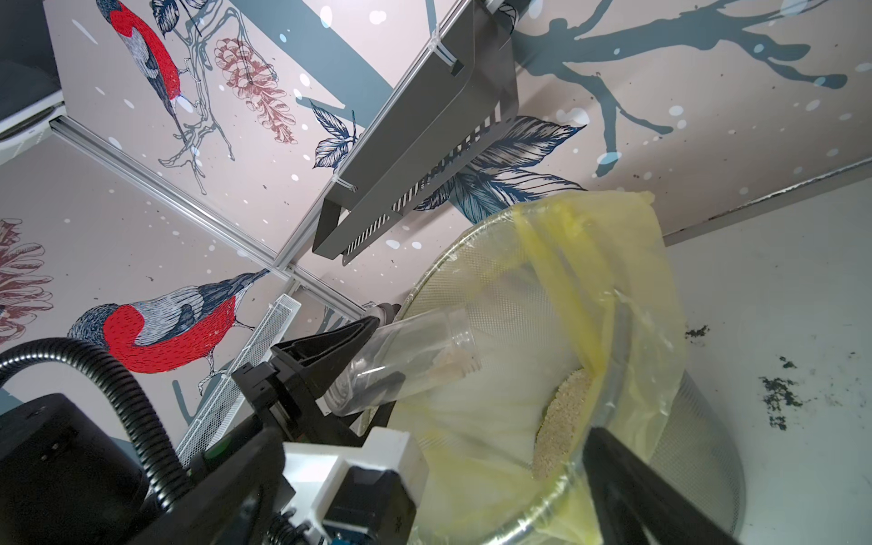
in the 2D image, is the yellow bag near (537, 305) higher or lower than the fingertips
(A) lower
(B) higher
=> (B) higher
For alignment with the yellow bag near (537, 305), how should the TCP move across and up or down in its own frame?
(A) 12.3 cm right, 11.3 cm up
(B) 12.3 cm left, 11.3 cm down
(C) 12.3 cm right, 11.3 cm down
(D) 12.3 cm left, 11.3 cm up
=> (C) 12.3 cm right, 11.3 cm down
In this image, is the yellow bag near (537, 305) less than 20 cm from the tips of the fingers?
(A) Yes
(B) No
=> (B) No
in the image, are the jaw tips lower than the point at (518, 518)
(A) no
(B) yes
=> (A) no
